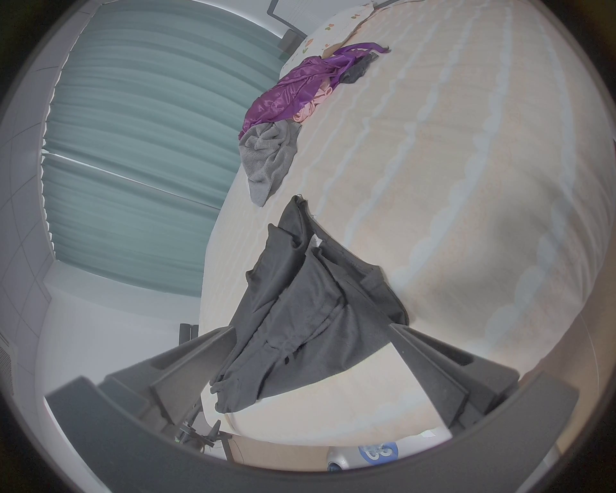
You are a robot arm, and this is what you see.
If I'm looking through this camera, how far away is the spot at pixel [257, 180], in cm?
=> Around 37.9 centimetres.
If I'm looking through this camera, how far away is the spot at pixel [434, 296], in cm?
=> Around 10.1 centimetres.
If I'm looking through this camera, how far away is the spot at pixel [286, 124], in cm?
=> Around 37.0 centimetres.
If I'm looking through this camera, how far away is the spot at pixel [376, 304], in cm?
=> Around 13.0 centimetres.
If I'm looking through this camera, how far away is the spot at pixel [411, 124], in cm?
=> Around 14.1 centimetres.
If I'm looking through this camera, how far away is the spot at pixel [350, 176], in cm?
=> Around 20.1 centimetres.
